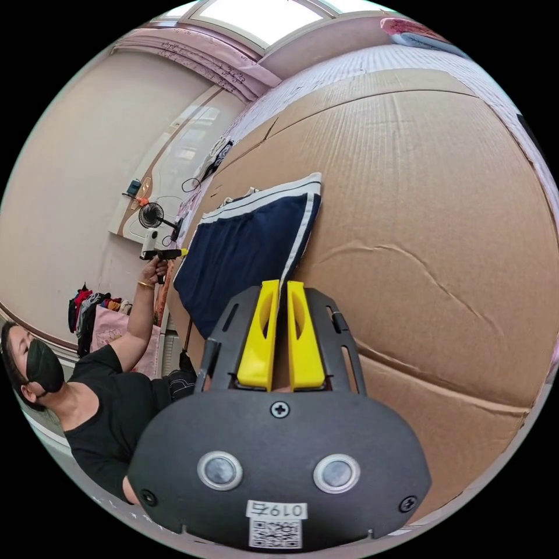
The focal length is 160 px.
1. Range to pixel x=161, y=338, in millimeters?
1261 mm.
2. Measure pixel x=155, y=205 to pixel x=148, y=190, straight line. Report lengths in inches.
19.4 in.
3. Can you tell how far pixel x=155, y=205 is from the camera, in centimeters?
112.7 cm.
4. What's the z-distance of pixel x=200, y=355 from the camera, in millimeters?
474 mm.
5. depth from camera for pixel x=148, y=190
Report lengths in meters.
1.292 m.
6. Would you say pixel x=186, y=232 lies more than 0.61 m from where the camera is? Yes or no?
Yes.
